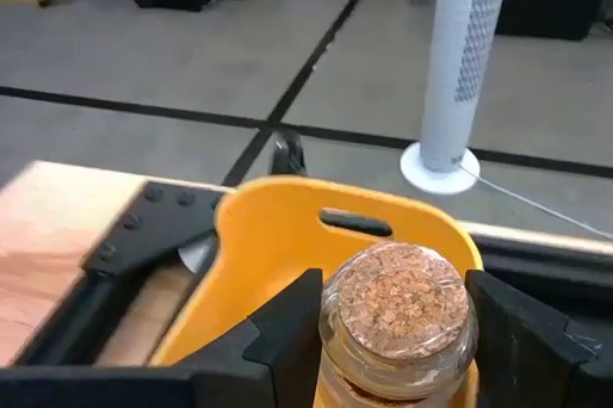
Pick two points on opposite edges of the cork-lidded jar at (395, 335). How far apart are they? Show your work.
Real size ~ 3.6 cm
Edges: (321, 337), (476, 333)
Size in the image = sqrt((476 - 321)**2 + (337 - 333)**2) = 155 px
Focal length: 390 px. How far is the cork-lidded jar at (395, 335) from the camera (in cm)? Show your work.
Distance = focal length * real size / size in the image = 390 * 3.6 / 155 = 9.1 cm
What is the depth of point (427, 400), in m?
0.088
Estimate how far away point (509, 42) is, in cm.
210.7
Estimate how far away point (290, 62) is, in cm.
202.7
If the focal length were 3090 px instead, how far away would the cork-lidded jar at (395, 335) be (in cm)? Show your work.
Distance = focal length * real size / size in the image = 3090 * 3.6 / 155 = 71.8 cm
